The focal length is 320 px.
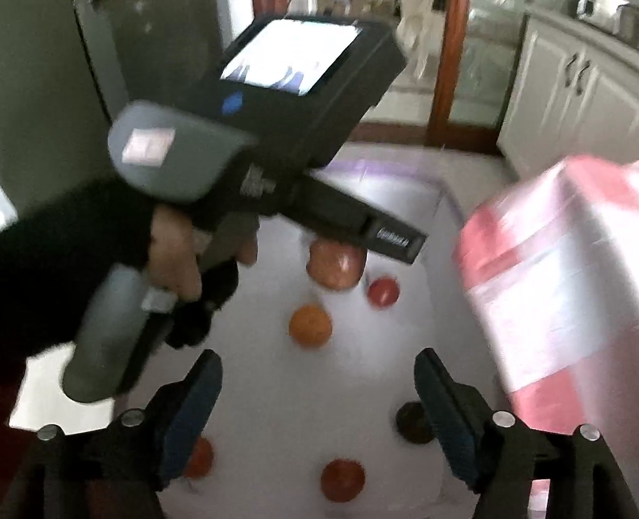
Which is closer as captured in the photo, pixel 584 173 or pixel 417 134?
pixel 584 173

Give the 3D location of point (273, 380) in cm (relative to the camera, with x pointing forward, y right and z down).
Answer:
(30.1, -4.6, 12.0)

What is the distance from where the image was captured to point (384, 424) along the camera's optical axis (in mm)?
269

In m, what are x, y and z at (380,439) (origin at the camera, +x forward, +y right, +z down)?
(0.259, 0.057, 0.167)

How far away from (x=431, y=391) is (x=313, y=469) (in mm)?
215

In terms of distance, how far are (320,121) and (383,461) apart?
0.277 metres

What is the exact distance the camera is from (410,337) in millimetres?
325

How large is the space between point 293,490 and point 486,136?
1627 millimetres

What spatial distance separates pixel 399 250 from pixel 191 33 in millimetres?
1190

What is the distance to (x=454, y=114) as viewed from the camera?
136.9 centimetres

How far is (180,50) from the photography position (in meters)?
0.890

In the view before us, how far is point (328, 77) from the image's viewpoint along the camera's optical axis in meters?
0.124

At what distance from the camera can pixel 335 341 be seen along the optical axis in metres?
0.325

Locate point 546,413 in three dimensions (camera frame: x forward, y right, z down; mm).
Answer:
(111, 109, 72)

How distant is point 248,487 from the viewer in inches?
9.15

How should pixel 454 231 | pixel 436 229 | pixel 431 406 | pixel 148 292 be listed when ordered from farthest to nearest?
1. pixel 436 229
2. pixel 454 231
3. pixel 148 292
4. pixel 431 406

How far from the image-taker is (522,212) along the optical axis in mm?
153

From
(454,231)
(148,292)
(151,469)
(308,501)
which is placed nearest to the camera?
(151,469)

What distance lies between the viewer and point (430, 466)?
239 mm

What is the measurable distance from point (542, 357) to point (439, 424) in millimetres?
81

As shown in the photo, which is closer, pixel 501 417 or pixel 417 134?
pixel 501 417

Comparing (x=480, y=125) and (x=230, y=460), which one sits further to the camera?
(x=480, y=125)

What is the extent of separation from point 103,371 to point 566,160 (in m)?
0.272
